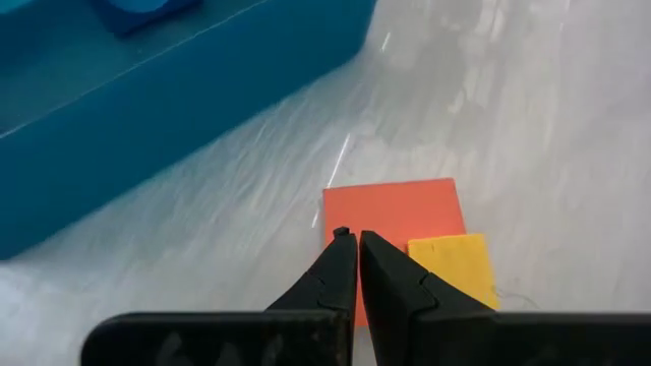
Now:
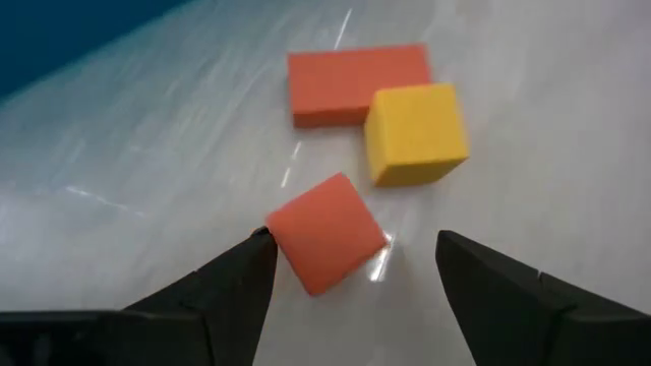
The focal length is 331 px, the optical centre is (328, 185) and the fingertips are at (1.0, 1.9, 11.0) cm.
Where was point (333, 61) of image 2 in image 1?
[363, 196]
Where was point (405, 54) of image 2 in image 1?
[435, 192]
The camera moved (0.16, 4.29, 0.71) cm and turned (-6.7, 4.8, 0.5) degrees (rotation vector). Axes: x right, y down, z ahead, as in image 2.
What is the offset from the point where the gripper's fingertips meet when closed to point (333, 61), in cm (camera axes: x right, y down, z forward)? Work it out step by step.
Match in image 1: (363, 196)
Lens distortion: small
Corrected for the turn = (363, 196) rotated by (6.7, -4.8, -0.5) degrees = (335, 157)
Shift in y = 157 - 61 = 96 px
Pixels from centre = 157 - 185 = -28 px
Depth = (focal length * move down - pixels from centre * move ahead) / shift = (331 * 4.29 - (-28) * 0.71) / 96 = (1419.99 - (-19.88)) / 96 = 1439.87 / 96 = 15.0 cm
Right of the camera = (x - centre x) * depth / focal length = (333 - 328) * 15.0 / 331 = 0.2 cm
Down from the camera = (y - centre y) * depth / focal length = (61 - 185) * 15.0 / 331 = -5.6 cm
From the fingertips = (right, down, depth) - fingertips = (0.2, -5.6, 15.0) - (1.0, 1.9, 11.0) = (-0.8, -7.5, 4.0) cm
If I closed now, would that point be between the fingertips? no
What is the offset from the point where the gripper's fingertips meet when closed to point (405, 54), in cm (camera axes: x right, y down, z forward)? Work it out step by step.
Match in image 1: (435, 192)
Lens distortion: small
Corrected for the turn = (435, 192) rotated by (6.7, -4.8, -0.5) degrees = (405, 153)
Shift in y = 153 - 54 = 99 px
Pixels from centre = 153 - 185 = -32 px
Depth = (focal length * move down - pixels from centre * move ahead) / shift = (331 * 4.29 - (-32) * 0.71) / 99 = (1419.99 - (-22.72)) / 99 = 1442.71 / 99 = 14.6 cm
Right of the camera = (x - centre x) * depth / focal length = (405 - 328) * 14.6 / 331 = 3.4 cm
Down from the camera = (y - centre y) * depth / focal length = (54 - 185) * 14.6 / 331 = -5.8 cm
From the fingertips = (right, down, depth) - fingertips = (3.4, -5.8, 14.6) - (1.0, 1.9, 11.0) = (2.4, -7.7, 3.6) cm
If I closed now, would that point be between the fingertips? no
